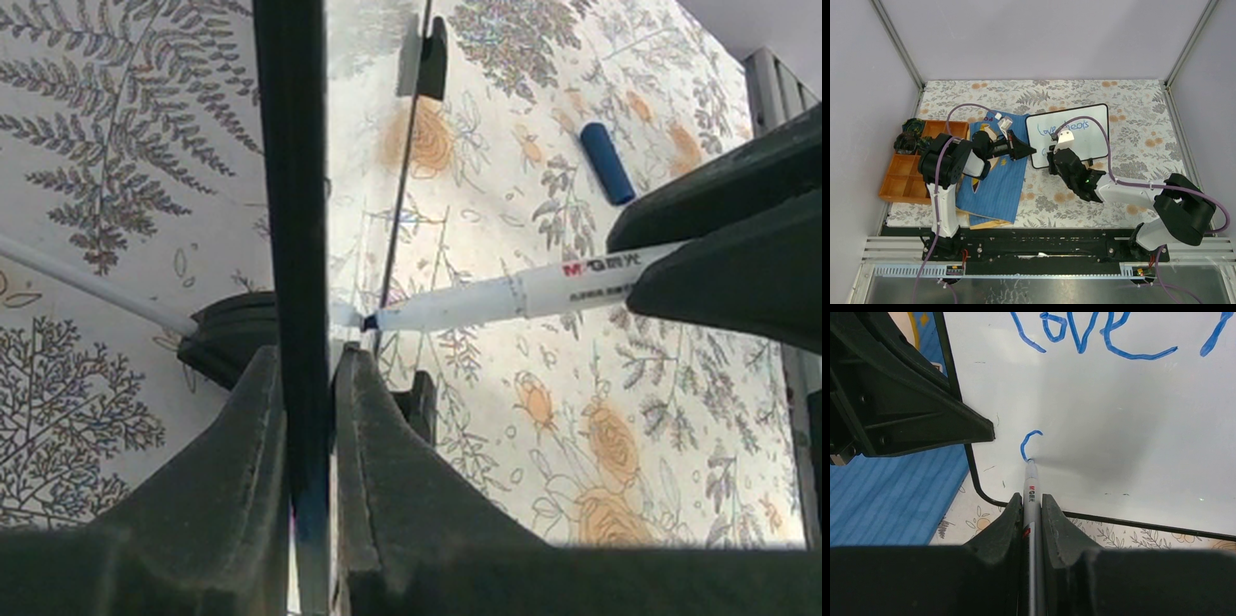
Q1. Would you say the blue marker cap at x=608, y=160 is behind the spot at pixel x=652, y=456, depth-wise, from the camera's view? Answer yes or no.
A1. Yes.

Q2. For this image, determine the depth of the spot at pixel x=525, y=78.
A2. 44.3 cm.

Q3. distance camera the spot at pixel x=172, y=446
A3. 21.3 cm.

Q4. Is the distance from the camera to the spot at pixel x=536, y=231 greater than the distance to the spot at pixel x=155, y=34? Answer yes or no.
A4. Yes.

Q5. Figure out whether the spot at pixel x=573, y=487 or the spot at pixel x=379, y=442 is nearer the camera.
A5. The spot at pixel x=379, y=442.

